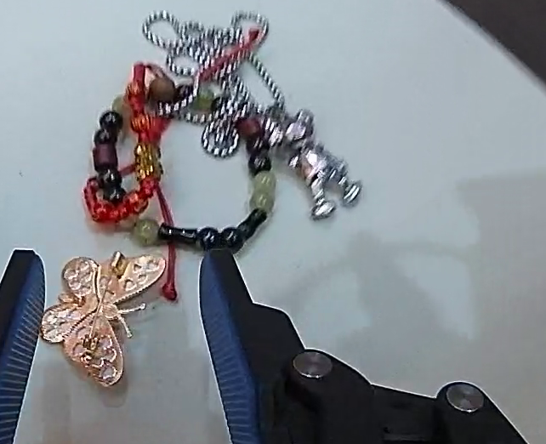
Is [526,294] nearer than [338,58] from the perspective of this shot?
Yes

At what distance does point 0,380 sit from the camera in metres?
0.070

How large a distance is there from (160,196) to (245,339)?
0.086m

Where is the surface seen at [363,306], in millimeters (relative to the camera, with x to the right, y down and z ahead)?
(29, 27, 164)

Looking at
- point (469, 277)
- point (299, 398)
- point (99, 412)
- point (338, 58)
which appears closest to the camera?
point (299, 398)

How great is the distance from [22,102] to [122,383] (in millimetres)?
106

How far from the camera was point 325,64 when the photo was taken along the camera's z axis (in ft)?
0.678

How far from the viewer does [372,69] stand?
0.690ft

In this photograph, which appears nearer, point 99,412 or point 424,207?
point 99,412

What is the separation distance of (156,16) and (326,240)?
0.375 ft

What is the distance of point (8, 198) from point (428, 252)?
141mm

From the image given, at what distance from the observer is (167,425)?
134mm

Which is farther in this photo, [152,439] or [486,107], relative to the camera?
[486,107]

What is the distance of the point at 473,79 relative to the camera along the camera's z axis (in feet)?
0.723

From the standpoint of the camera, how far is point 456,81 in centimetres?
21.7

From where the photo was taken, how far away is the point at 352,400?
78 mm

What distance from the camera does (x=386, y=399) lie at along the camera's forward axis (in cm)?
8.4

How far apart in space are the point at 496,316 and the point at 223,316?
116 mm

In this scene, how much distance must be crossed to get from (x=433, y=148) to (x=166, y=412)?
5.30 inches

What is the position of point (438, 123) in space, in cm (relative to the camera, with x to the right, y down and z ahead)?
(6.9, -3.6, 20.4)

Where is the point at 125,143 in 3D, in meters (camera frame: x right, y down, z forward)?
(-0.050, -0.026, 0.170)

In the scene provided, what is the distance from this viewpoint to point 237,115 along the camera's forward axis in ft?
0.601

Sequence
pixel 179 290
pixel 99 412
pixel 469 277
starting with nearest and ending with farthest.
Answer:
1. pixel 99 412
2. pixel 179 290
3. pixel 469 277
